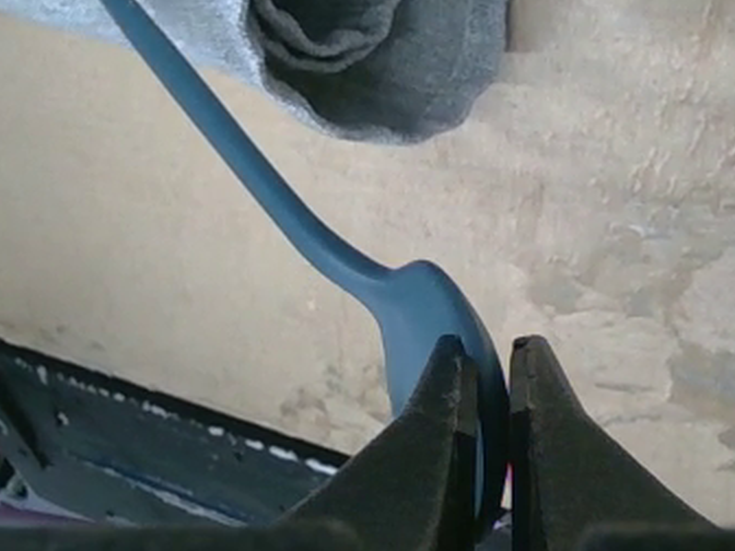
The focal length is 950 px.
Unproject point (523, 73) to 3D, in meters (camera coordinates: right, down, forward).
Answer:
(0.033, -0.043, 0.198)

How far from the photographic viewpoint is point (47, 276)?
0.40m

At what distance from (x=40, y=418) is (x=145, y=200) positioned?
0.22 m

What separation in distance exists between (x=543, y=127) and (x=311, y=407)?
17.3cm

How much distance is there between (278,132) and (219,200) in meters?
0.04

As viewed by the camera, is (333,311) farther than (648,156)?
Yes

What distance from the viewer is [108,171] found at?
12.56 inches

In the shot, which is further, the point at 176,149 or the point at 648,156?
the point at 176,149

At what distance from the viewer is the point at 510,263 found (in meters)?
0.24

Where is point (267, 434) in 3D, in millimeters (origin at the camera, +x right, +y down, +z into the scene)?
(-37, 62, 382)

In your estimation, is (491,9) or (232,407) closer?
(491,9)

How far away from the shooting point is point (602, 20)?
0.18 metres

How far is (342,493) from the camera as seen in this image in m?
0.09

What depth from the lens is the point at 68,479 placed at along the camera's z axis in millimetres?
531

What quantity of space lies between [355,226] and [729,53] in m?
0.12

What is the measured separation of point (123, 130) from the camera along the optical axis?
29.8cm

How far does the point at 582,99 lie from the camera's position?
19.4 centimetres
